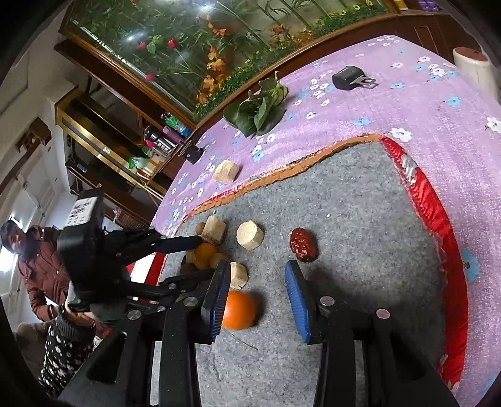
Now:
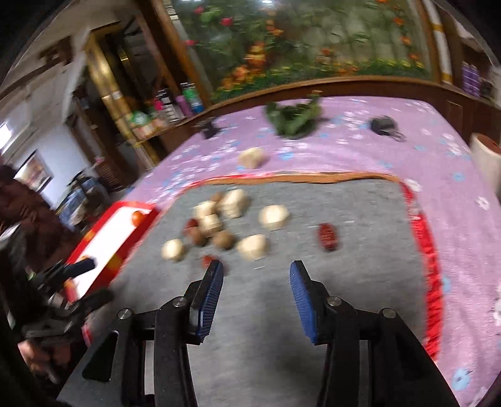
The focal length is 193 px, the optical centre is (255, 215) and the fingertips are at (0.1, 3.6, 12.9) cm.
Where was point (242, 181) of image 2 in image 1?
[221, 201]
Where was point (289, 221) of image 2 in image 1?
[264, 236]
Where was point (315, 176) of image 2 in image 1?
[284, 170]
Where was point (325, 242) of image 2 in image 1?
[299, 253]
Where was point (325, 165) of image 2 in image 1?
[293, 152]
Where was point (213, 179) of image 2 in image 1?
[198, 207]
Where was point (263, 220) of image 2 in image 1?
[240, 241]
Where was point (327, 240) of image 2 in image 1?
[302, 250]
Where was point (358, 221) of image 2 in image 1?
[339, 211]
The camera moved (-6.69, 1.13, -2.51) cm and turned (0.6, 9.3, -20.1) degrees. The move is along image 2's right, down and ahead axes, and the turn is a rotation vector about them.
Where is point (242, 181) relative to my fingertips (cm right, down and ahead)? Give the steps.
Same point in image 1: (221, 201)
Lens distortion: small
Corrected for the turn = (221, 201) rotated by (-0.6, -9.3, 20.1) degrees = (195, 186)
Parallax in x = 195 - 242 = -47 px
Pixels from centre = 195 - 255 = -60 px
Depth = (focal length * move right - pixels from centre * move ahead) / parallax = (193 * (-6.69) - (-60) * (-2.51)) / (-47) = (-1291.17 - 150.6) / (-47) = -1441.77 / (-47) = 30.7 cm
Right of the camera = (x - centre x) * depth / focal length = (242 - 255) * 30.7 / 193 = -2.1 cm
Down from the camera = (y - centre y) * depth / focal length = (181 - 215) * 30.7 / 193 = -5.4 cm
Offset = (right, down, depth) - fingertips = (-2.1, -5.4, 30.7) - (0.1, 3.6, 12.9) = (-2.2, -9.0, 17.8) cm
Is that point where the fingertips would close? no
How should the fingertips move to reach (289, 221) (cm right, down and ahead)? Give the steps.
Same point in image 1: (264, 236)
Lens distortion: small
Corrected for the turn = (264, 236) rotated by (-0.6, -9.3, 20.1) degrees = (225, 235)
Parallax in x = 225 - 289 = -64 px
Pixels from centre = 225 - 255 = -30 px
Depth = (focal length * move right - pixels from centre * move ahead) / parallax = (193 * (-6.69) - (-30) * (-2.51)) / (-64) = (-1291.17 - 75.3) / (-64) = -1366.47 / (-64) = 21.4 cm
Right of the camera = (x - centre x) * depth / focal length = (289 - 255) * 21.4 / 193 = 3.8 cm
Down from the camera = (y - centre y) * depth / focal length = (221 - 215) * 21.4 / 193 = 0.7 cm
Offset = (right, down, depth) - fingertips = (3.8, 0.7, 21.4) - (0.1, 3.6, 12.9) = (3.7, -2.9, 8.5) cm
Is that point where the fingertips would close? no
